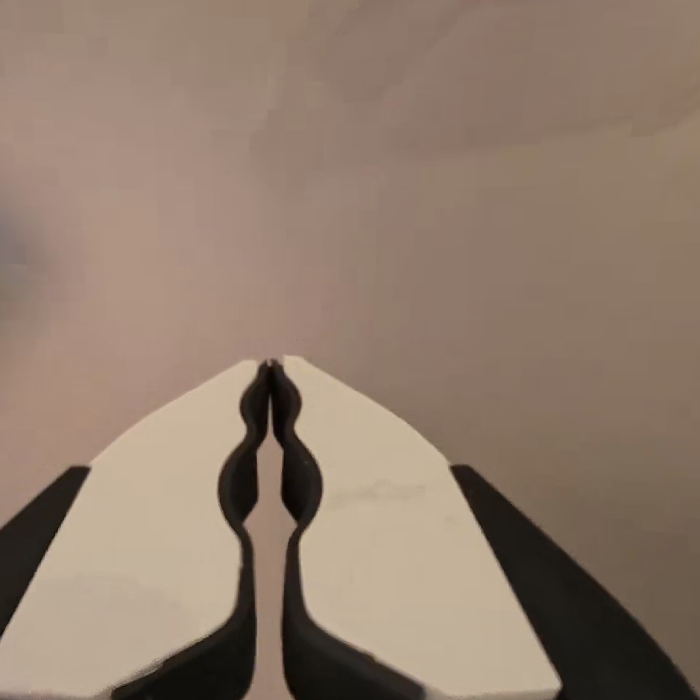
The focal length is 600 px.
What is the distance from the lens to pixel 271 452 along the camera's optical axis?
207 mm

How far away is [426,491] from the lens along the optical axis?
90 mm

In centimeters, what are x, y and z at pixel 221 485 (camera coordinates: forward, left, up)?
(8.8, 2.0, -2.1)

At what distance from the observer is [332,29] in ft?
0.687

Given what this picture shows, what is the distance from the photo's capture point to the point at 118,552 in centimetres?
7.3

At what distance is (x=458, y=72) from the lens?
0.207m

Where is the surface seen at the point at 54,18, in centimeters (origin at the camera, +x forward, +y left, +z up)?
(21.6, 10.8, 11.6)

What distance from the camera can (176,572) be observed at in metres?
0.071

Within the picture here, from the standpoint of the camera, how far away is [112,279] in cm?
21.2

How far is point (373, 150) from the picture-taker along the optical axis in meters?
0.208

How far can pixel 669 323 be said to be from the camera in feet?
0.657
